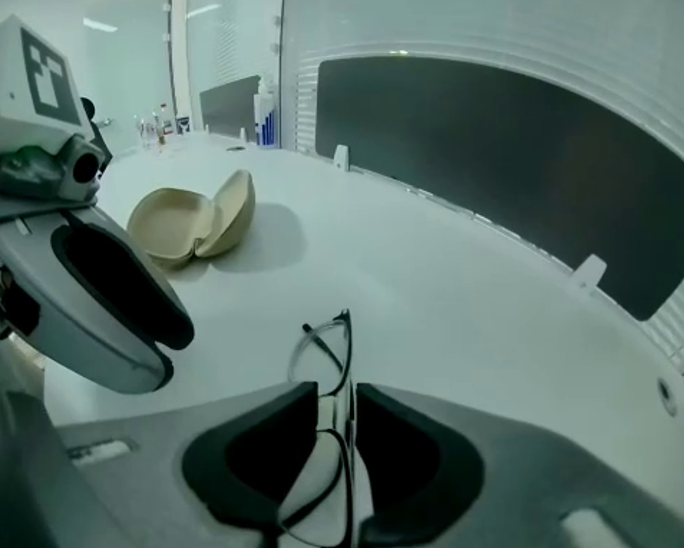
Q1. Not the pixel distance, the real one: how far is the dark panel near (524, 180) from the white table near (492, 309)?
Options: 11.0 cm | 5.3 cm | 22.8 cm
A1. 22.8 cm

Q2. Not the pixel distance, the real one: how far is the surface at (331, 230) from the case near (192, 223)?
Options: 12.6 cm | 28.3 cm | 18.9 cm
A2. 18.9 cm

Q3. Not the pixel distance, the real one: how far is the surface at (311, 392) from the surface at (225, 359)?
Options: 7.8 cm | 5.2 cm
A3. 7.8 cm

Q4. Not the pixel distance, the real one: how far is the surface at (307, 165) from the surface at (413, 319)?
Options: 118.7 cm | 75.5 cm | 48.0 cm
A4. 48.0 cm

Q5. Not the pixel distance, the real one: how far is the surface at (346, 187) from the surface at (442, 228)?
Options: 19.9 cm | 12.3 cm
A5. 19.9 cm

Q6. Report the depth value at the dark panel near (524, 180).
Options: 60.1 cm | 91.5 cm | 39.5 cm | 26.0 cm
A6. 26.0 cm

